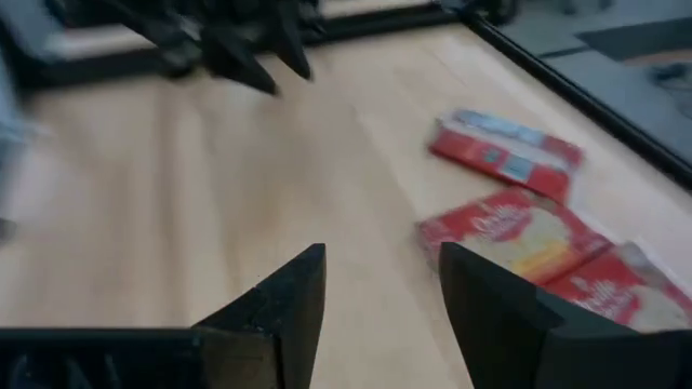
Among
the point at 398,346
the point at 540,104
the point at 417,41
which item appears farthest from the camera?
the point at 417,41

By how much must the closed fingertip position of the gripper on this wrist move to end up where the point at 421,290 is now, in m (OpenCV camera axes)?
(0.055, 0.063, 0.195)

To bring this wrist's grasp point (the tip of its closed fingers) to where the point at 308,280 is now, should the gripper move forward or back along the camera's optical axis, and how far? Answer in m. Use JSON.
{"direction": "back", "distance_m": 0.031}

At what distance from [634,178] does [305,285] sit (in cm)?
46.0

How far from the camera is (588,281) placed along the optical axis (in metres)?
0.294

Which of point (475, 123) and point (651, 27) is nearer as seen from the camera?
point (475, 123)

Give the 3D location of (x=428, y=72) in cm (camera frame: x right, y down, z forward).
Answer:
(12.7, -18.9, 53.6)

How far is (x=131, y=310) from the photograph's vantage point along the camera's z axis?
29.2cm

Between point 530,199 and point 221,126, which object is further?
point 221,126

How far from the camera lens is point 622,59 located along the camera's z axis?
2.182m

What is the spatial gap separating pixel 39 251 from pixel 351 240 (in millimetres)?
298

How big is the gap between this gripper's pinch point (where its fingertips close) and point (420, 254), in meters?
0.229

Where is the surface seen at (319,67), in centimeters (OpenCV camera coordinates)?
(-4.1, -20.1, 54.6)

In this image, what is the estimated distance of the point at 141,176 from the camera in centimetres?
39.3

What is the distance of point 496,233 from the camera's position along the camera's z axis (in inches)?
12.86

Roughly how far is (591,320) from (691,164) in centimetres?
47.4

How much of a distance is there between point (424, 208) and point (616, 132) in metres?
0.287

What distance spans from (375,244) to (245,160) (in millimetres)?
186

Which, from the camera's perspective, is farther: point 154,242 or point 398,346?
point 154,242

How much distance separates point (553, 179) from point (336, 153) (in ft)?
0.777

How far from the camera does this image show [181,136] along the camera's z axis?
1.436ft

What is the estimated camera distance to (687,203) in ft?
1.202

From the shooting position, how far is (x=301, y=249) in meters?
0.332

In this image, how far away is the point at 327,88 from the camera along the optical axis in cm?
50.8

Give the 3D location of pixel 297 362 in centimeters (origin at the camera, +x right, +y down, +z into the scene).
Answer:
(-1.0, 3.4, 7.2)

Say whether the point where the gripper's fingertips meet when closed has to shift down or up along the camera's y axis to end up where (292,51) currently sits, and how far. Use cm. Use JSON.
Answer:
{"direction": "up", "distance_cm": 15.6}

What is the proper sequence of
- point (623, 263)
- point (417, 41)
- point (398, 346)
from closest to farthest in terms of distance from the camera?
1. point (398, 346)
2. point (623, 263)
3. point (417, 41)
